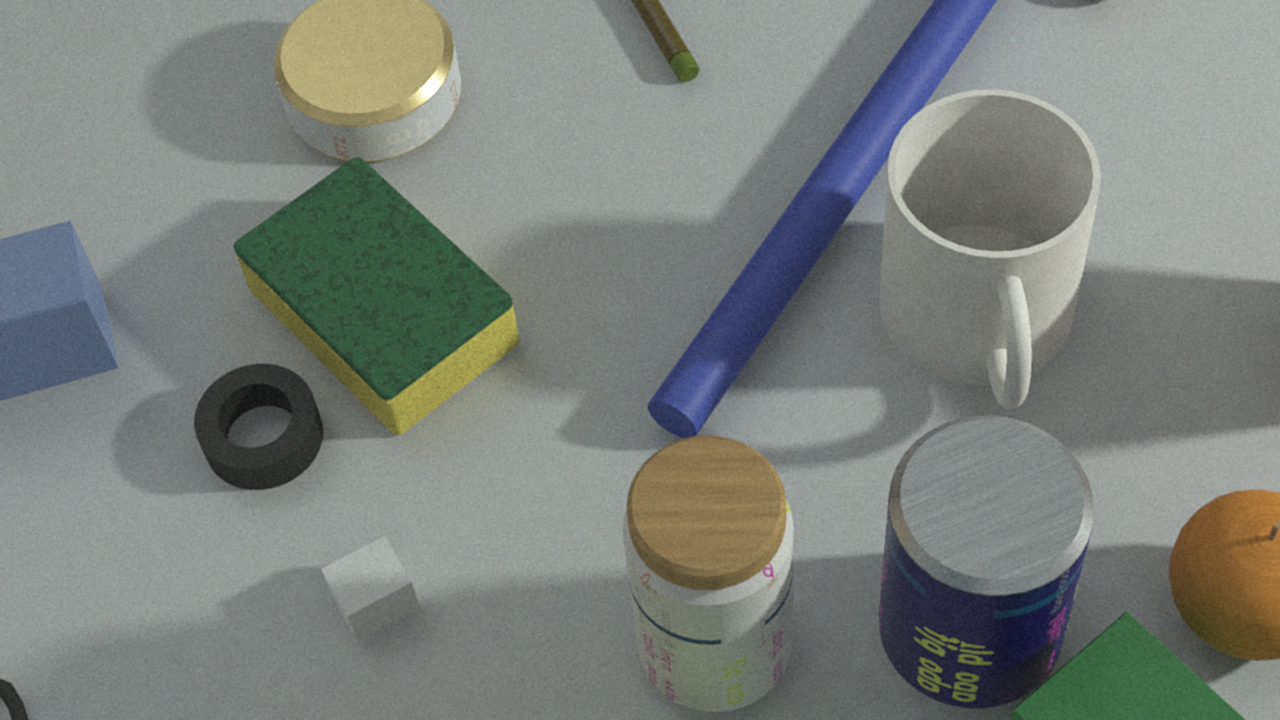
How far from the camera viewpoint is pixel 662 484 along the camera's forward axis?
785mm

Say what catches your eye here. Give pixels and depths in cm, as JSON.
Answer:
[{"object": "block", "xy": [370, 587], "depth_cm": 88.0}]

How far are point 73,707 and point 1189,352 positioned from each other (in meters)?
0.494

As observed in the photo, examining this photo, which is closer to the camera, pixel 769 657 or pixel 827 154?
pixel 769 657

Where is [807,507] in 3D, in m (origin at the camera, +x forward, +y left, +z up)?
(0.914, -0.070, -0.062)

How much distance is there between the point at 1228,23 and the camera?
1.042 meters

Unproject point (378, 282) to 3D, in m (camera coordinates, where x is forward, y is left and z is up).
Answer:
(0.945, 0.114, 0.034)

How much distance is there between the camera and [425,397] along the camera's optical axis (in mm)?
937

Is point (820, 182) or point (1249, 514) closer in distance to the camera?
point (1249, 514)

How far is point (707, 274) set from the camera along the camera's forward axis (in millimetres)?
981

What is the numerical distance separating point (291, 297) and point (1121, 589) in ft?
1.220

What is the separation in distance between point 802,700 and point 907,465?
0.125 meters

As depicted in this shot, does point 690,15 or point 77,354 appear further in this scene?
point 690,15

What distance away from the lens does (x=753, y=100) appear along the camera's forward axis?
1.033 meters

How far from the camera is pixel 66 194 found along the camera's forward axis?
1.026m

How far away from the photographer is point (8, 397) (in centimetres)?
96.4

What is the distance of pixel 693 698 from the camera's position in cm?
85.3

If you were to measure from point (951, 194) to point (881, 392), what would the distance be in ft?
0.312
